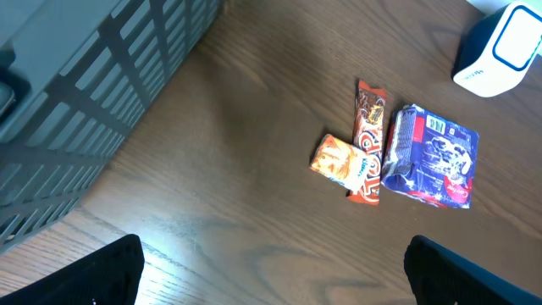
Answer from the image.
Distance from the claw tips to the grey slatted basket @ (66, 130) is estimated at 15.8 centimeters.
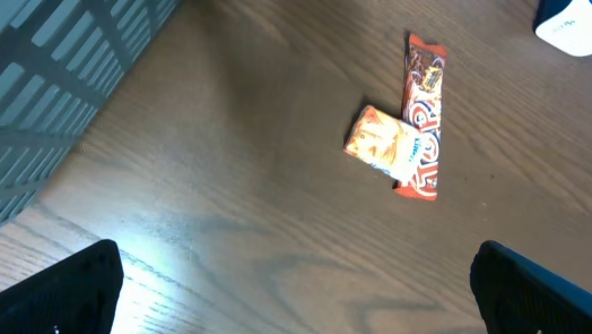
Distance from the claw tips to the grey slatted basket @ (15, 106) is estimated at 15.9 centimeters.
